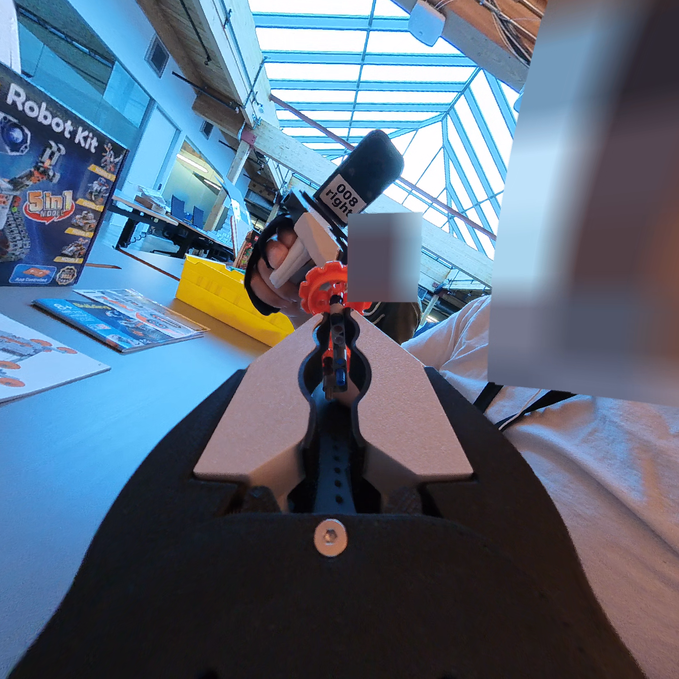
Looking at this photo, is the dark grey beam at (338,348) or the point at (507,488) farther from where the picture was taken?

The dark grey beam at (338,348).

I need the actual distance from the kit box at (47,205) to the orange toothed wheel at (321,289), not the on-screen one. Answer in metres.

Somewhere around 0.418 m.

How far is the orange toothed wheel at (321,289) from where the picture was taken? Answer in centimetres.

About 14.7 cm from the camera.

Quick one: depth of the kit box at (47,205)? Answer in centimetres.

That's 34.4 cm.

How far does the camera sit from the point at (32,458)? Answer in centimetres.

The depth is 18.2 cm.

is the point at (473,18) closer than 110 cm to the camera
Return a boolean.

false

